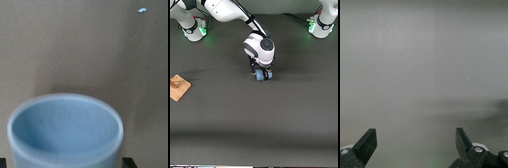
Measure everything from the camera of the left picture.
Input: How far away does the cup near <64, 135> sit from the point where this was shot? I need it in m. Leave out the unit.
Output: 0.172
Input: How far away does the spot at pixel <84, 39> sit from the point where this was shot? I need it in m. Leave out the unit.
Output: 0.195
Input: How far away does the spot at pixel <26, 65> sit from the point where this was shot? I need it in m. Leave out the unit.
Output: 0.194
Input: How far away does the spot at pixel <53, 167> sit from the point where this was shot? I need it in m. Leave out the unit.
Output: 0.117
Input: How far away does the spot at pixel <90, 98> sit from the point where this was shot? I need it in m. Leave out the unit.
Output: 0.196
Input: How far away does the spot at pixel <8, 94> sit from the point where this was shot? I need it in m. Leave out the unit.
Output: 0.194
